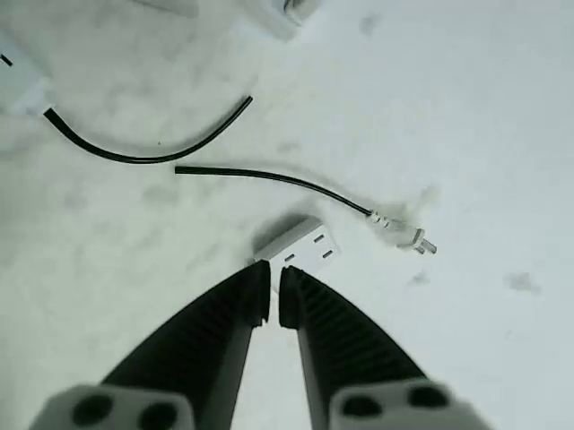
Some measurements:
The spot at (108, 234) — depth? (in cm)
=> approx. 23.6 cm
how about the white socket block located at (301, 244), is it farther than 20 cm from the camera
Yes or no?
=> yes
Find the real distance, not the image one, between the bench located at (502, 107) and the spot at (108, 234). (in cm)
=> approx. 29.1 cm
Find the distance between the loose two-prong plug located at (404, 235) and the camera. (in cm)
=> approx. 29.5 cm
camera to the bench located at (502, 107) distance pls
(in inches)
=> approx. 12.1 in
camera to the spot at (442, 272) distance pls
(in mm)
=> approx. 309 mm
